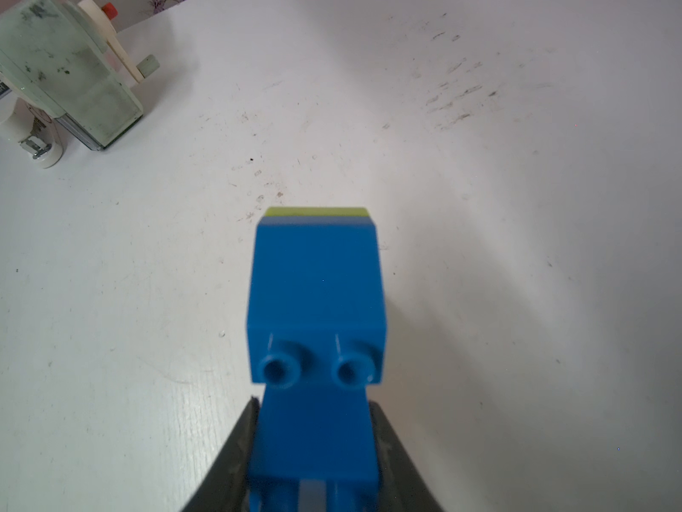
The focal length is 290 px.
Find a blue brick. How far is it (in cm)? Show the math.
Location: (315, 283)
Opposite edges: (249, 359), (383, 359)
Span in the image = 383 − 249 = 134 px
True span ≈ 3.3 cm
Distance = focal length × true span ÷ span in the image = 290 × 3.3 ÷ 134 = 7.1 cm
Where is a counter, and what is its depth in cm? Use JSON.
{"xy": [516, 222], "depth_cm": 17.0}
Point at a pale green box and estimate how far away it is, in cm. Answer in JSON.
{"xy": [61, 75], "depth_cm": 21.6}
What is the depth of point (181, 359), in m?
0.177
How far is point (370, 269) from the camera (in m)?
0.077
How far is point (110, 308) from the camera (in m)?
0.200
